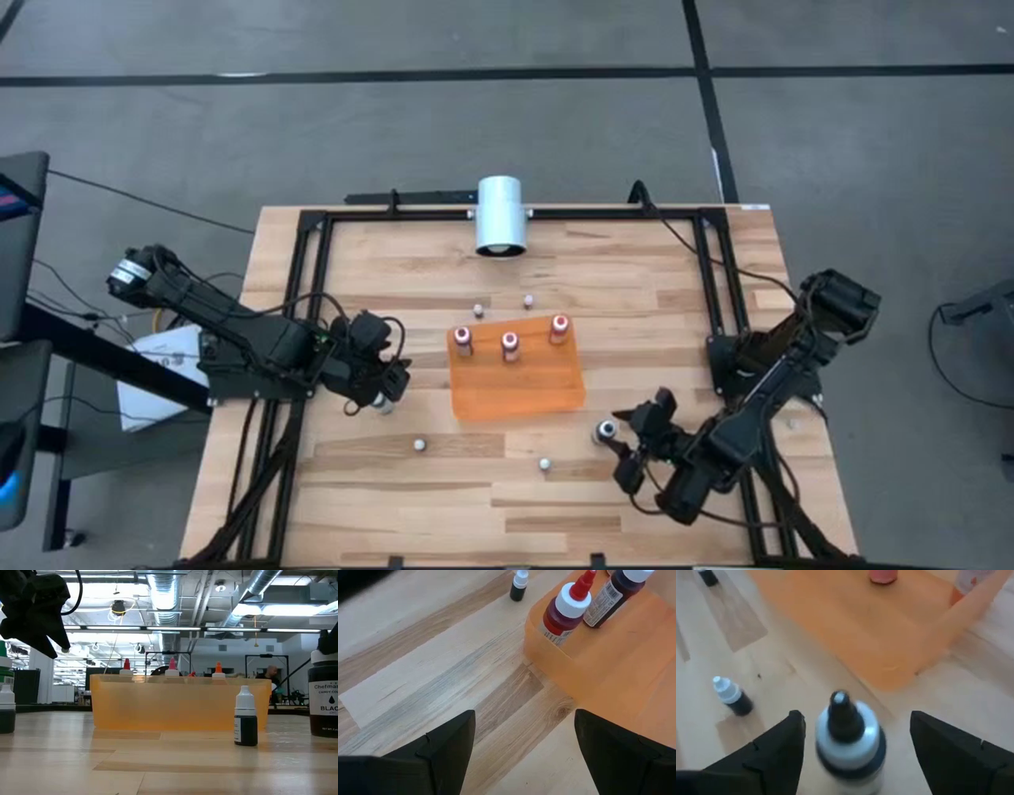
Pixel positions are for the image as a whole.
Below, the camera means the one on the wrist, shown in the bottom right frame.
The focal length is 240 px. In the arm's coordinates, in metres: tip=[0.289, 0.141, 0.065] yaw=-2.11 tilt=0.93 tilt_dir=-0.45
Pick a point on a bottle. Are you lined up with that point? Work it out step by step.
Bottle: at (848, 742)
Spot straight below the gripper: (859, 719)
Gap right in the image ≈ -0.004 m
Gap up in the image ≈ -0.014 m
Image right, in the arm's axes = (cos(yaw), sin(yaw)) = (cos(-2.11), sin(-2.11)) = (-0.513, -0.858)
Image up, in the arm's axes = (-sin(yaw), cos(yaw)) = (0.858, -0.513)
Move = gap right * image right + gap up * image up = -0.004 * (-0.513, -0.858) + (-0.014) * (0.858, -0.513) = (-0.010, 0.011) m
Goal = tip + move = (0.289, 0.141) + (-0.010, 0.011) = (0.279, 0.152) m
Length of the move = sqrt((-0.010)^2 + 0.011^2) = 0.015 m
Lined up (within 0.02 m)? 0.015 < 0.02, so yes
